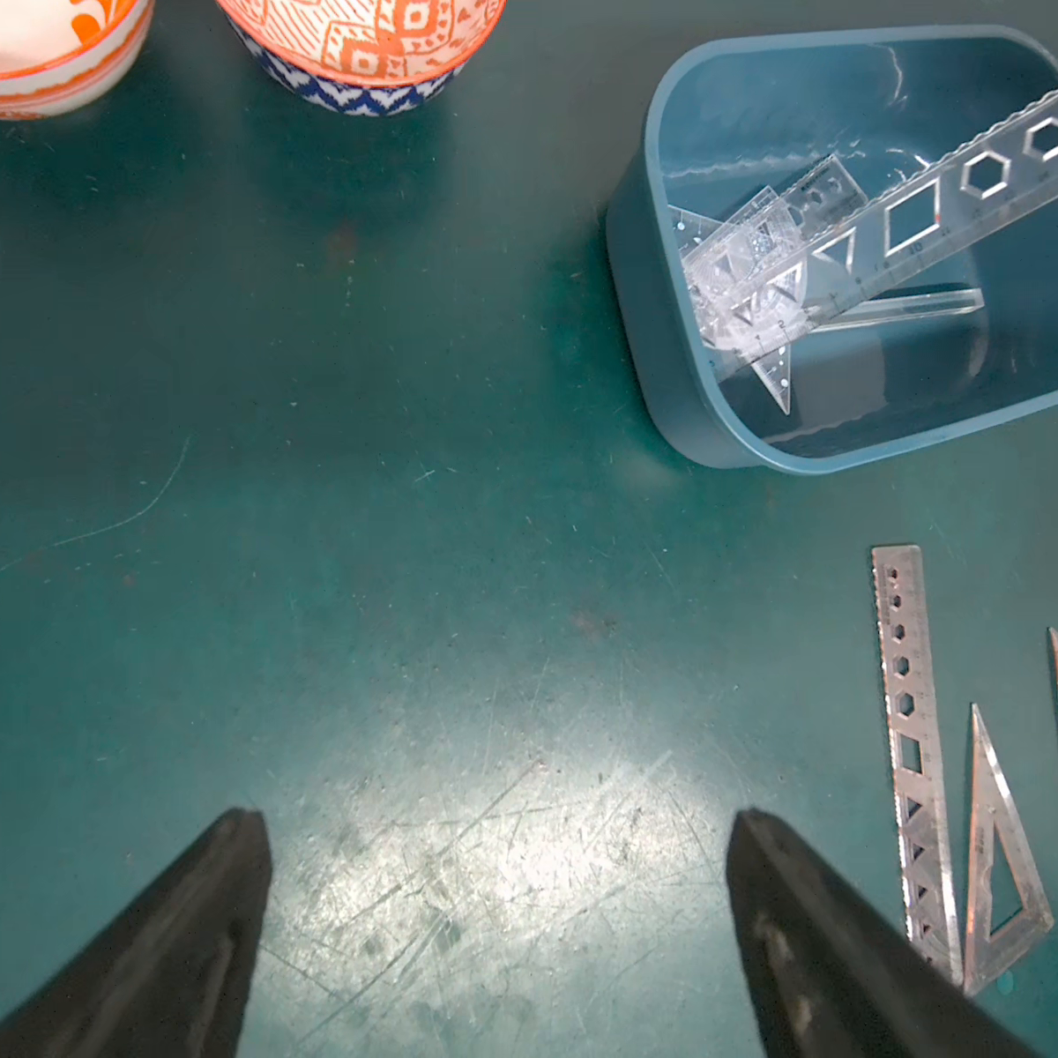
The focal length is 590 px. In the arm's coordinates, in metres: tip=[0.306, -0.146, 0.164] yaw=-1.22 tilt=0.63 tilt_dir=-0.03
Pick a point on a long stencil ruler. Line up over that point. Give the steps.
Long stencil ruler: pixel (991, 173)
Going straight down, the gripper lands at: (403, 689)
Error right in the image ≈ 0.190 m
Error up in the image ≈ 0.172 m
Image right, in the arm's axes = (cos(yaw), sin(yaw)) = (cos(-1.22), sin(-1.22)) = (0.344, -0.939)
Image up, in the arm's axes = (-sin(yaw), cos(yaw)) = (0.939, 0.344)
Move = error right × image right + error up × image up = 0.190 × (0.344, -0.939) + 0.172 × (0.939, 0.344) = (0.227, -0.119) m
Target = tip + move = (0.306, -0.146) + (0.227, -0.119) = (0.533, -0.265) m
Length of the move = √(0.227² + (-0.119)²) = 0.256 m
Lined up before moving (within 0.02 m)? 0.256 ≥ 0.02, so no
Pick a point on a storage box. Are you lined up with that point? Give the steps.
Storage box: pixel (652, 384)
Going straight down, the gripper lands at: (403, 689)
Error right in the image ≈ 0.107 m
Error up in the image ≈ 0.123 m
Image right, in the arm's axes = (cos(yaw), sin(yaw)) = (cos(-1.22), sin(-1.22)) = (0.344, -0.939)
Image up, in the arm's axes = (-sin(yaw), cos(yaw)) = (0.939, 0.344)
Move = error right × image right + error up × image up = 0.107 × (0.344, -0.939) + 0.123 × (0.939, 0.344) = (0.152, -0.058) m
Target = tip + move = (0.306, -0.146) + (0.152, -0.058) = (0.458, -0.204) m
Length of the move = √(0.152² + (-0.058)²) = 0.163 m
Lined up (within 0.02 m)? 0.163 ≥ 0.02, so no
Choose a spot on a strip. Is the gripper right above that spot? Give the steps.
Strip: pixel (912, 750)
Going straight down, the gripper lands at: (403, 689)
Error right in the image ≈ 0.261 m
Error up in the image ≈ -0.041 m
Image right, in the arm's axes = (cos(yaw), sin(yaw)) = (cos(-1.22), sin(-1.22)) = (0.344, -0.939)
Image up, in the arm's axes = (-sin(yaw), cos(yaw)) = (0.939, 0.344)
Move = error right × image right + error up × image up = 0.261 × (0.344, -0.939) + (-0.041) × (0.939, 0.344) = (0.051, -0.259) m
Target = tip + move = (0.306, -0.146) + (0.051, -0.259) = (0.357, -0.405) m
Length of the move = √(0.051² + (-0.259)²) = 0.264 m
Lined up (within 0.02 m)? 0.264 ≥ 0.02, so no
